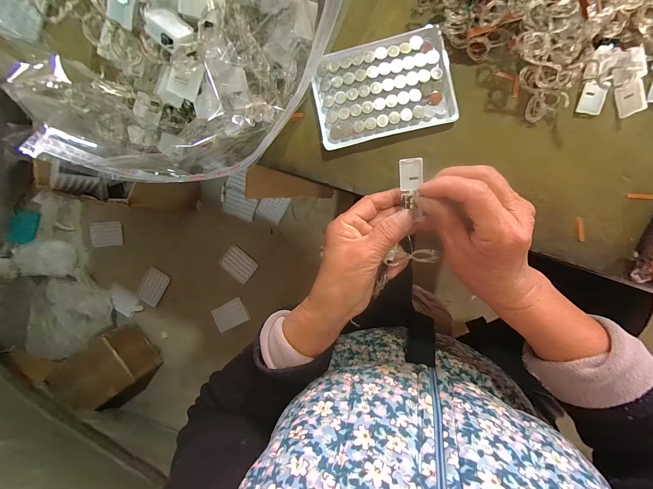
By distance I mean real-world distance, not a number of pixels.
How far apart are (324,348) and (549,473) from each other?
0.613ft

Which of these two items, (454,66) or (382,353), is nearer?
(454,66)

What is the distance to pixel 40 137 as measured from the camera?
0.19 metres

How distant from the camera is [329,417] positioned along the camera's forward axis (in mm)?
225

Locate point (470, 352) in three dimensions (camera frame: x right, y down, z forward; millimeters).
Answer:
(188, 140, 370)

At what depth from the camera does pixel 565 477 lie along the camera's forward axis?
0.630ft

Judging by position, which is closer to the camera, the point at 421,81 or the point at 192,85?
the point at 192,85

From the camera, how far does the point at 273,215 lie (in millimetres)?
1047

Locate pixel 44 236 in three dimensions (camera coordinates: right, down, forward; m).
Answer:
(-1.242, -0.036, 1.250)

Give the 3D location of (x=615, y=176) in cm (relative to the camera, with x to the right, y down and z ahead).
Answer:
(27.2, -6.4, 26.7)

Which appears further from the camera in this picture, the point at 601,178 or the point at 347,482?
the point at 601,178

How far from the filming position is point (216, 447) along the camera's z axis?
27.1 cm

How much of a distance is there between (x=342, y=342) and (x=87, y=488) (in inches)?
34.78

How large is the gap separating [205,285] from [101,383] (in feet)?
1.61

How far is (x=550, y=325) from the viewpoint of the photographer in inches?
9.16

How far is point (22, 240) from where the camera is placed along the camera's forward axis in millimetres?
1217

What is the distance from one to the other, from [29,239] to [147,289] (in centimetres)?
63.8

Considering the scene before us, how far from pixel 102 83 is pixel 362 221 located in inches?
8.23

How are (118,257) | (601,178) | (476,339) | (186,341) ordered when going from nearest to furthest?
(601,178), (476,339), (186,341), (118,257)

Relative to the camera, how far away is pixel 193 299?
3.743 feet

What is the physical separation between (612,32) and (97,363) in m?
1.46

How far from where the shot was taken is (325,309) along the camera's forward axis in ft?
0.82

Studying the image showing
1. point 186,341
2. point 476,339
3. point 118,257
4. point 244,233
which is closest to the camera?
point 476,339
